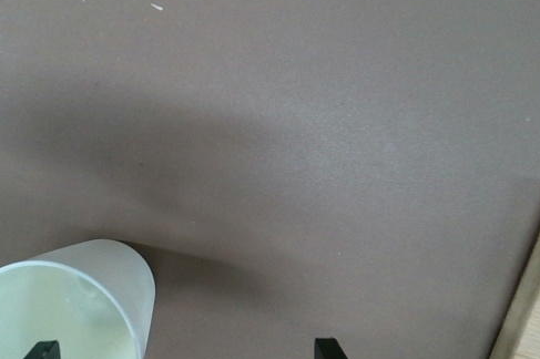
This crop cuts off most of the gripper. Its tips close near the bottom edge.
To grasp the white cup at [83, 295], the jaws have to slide left.
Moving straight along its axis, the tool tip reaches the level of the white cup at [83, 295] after 0.077 m.
